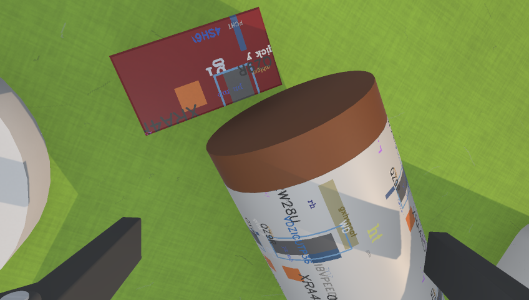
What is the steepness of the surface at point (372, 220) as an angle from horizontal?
5 deg
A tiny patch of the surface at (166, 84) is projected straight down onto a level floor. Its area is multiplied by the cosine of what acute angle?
0 deg
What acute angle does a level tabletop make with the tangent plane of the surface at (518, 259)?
90 deg
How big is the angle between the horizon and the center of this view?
69 deg
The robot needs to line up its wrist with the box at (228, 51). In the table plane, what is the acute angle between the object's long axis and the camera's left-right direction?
19 deg
